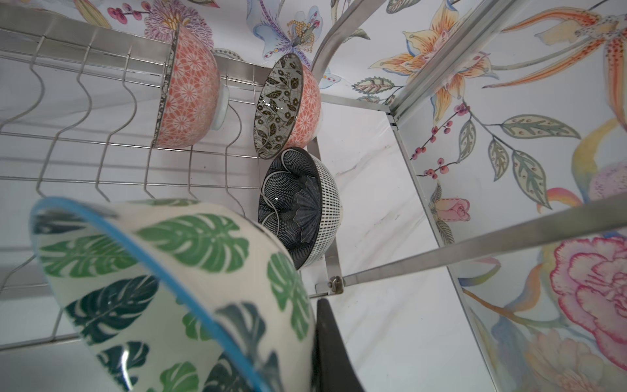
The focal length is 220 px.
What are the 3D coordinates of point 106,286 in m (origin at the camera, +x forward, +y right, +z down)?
(0.102, -0.092, 0.044)

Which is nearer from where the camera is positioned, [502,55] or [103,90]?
[103,90]

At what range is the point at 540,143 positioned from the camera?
1.063ft

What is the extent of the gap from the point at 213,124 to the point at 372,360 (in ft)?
1.05

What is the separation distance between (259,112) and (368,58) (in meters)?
0.27

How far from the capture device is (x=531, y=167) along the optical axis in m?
0.33

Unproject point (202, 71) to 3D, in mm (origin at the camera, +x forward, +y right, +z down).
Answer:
(196, -92, -95)

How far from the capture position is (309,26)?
36.7 cm

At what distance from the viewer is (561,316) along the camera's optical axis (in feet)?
1.00

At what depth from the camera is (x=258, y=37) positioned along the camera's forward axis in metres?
0.36

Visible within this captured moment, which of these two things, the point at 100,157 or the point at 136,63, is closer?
the point at 100,157

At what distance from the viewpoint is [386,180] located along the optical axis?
0.40 meters

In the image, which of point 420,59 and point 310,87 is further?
point 420,59

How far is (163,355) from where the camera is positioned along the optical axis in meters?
0.11

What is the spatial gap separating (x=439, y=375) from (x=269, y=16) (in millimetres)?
540

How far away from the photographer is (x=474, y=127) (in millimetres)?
404

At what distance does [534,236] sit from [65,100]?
0.43 meters

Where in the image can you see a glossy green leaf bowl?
(162, 278)
